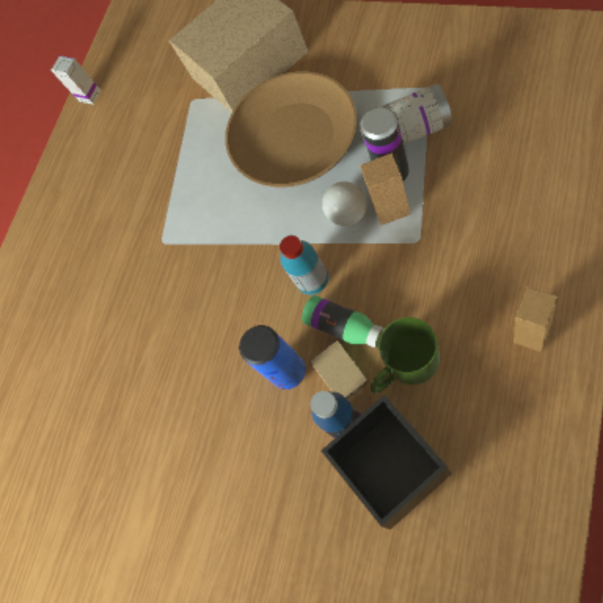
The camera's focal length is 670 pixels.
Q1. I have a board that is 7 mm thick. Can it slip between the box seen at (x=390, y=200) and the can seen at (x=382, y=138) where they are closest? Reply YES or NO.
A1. YES

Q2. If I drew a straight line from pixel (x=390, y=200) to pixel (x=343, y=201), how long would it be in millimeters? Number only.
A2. 69

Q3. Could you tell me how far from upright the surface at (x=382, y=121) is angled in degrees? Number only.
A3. 90

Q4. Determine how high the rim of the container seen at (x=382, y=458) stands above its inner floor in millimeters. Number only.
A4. 70

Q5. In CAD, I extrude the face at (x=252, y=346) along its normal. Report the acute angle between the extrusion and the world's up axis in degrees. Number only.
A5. 0

